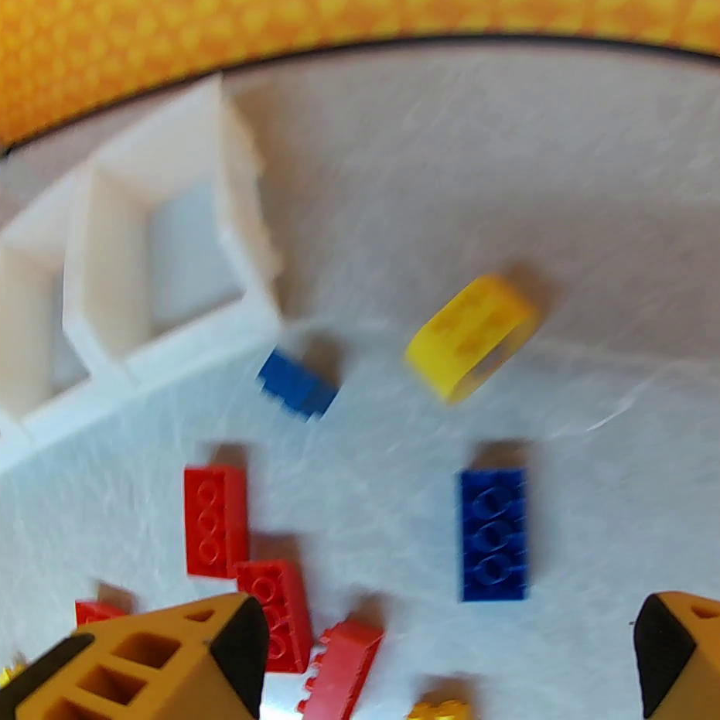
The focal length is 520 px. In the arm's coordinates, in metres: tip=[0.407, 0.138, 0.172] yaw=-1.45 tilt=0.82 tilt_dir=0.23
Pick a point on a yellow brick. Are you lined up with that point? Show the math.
Yellow brick: at (472, 345)
Where the gripper would land if it went straight down: (484, 561)
Gap right in the image ≈ -0.003 m
Gap up in the image ≈ 0.100 m
Image right, in the arm's axes = (cos(yaw), sin(yaw)) = (cos(-1.45), sin(-1.45)) = (0.121, -0.993)
Image up, in the arm's axes = (-sin(yaw), cos(yaw)) = (0.993, 0.121)
Move = gap right * image right + gap up * image up = -0.003 * (0.121, -0.993) + 0.100 * (0.993, 0.121) = (0.099, 0.015) m
Goal = tip + move = (0.407, 0.138) + (0.099, 0.015) = (0.506, 0.153) m
Length of the move = sqrt(0.099^2 + 0.015^2) = 0.100 m
Lined up (within 0.02 m)? 0.100 >= 0.02, so no
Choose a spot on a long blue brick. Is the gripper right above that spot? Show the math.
Long blue brick: at (491, 537)
Where the gripper would land if it went straight down: (484, 561)
Gap right in the image ≈ 0.002 m
Gap up in the image ≈ 0.012 m
Image right, in the arm's axes = (cos(yaw), sin(yaw)) = (cos(-1.45), sin(-1.45)) = (0.121, -0.993)
Image up, in the arm's axes = (-sin(yaw), cos(yaw)) = (0.993, 0.121)
Move = gap right * image right + gap up * image up = 0.002 * (0.121, -0.993) + 0.012 * (0.993, 0.121) = (0.012, -0.001) m
Goal = tip + move = (0.407, 0.138) + (0.012, -0.001) = (0.419, 0.137) m
Length of the move = sqrt(0.012^2 + (-0.001)^2) = 0.012 m
Lined up (within 0.02 m)? 0.012 < 0.02, so yes
